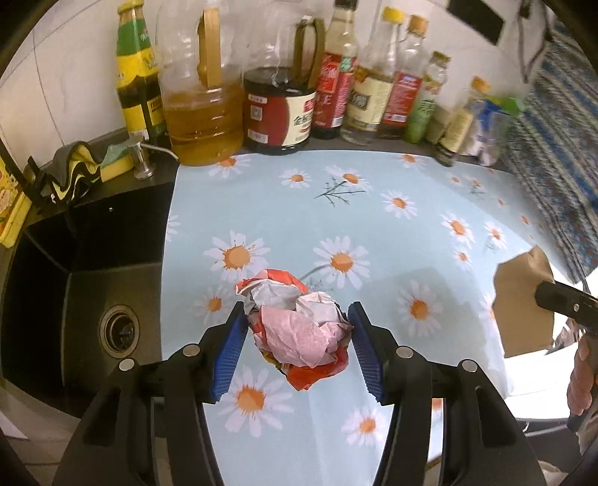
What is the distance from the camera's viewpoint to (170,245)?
0.220 meters

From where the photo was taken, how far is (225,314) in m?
0.194

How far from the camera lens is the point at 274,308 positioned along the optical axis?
0.096 m

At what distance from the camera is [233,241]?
23.3 centimetres

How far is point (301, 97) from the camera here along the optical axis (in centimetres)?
24.3

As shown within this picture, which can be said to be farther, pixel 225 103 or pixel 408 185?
pixel 408 185

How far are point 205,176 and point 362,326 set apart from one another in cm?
27.3

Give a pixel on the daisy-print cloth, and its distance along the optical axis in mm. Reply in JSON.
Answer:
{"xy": [374, 224], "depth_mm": 265}

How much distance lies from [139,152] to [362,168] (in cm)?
32.3

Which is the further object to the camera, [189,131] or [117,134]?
[117,134]

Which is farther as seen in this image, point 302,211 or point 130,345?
point 130,345

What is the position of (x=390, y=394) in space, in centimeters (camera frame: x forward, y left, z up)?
(6.1, -3.0, -4.8)

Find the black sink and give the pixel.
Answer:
(93,299)

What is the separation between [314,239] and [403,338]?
0.138 meters

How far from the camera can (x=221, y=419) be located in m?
0.144

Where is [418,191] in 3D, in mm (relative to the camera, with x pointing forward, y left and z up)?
(312, -180, 89)

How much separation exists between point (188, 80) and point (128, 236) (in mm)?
278

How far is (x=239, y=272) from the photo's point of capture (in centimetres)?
21.6

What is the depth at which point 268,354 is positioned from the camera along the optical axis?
103 mm
